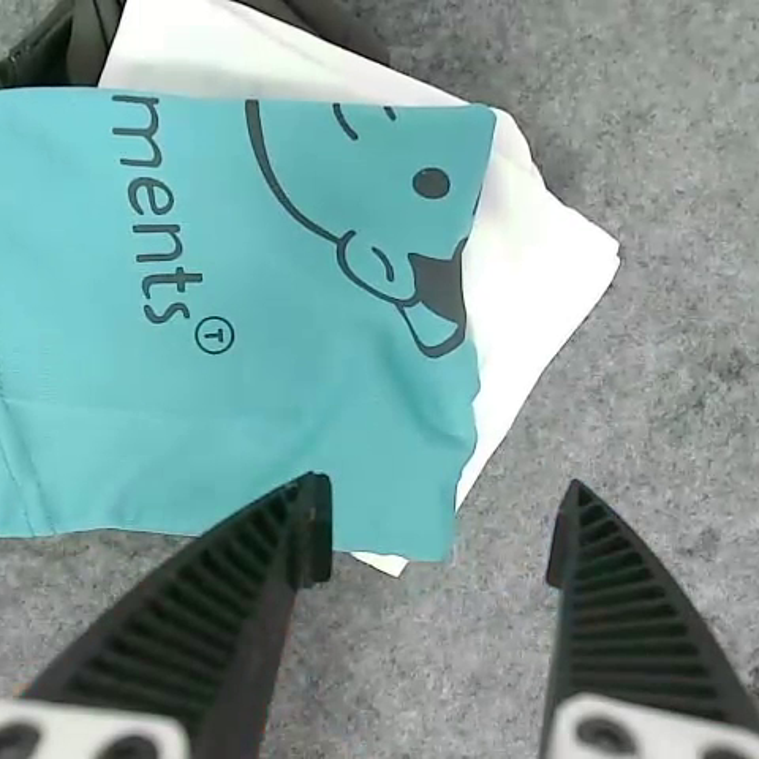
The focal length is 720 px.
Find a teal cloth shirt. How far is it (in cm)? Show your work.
Position in the image: (193, 301)
Opposite edges: (165, 531), (185, 98)
Size in the image = sqrt((185 - 165)^2 + (531 - 98)^2) = 433 px
True size: about 13.2 cm
Depth = focal length * true size / size in the image = 720 * 13.2 / 433 = 21.9 cm
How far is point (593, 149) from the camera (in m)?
0.259
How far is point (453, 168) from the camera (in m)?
0.199
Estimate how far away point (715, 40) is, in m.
0.256
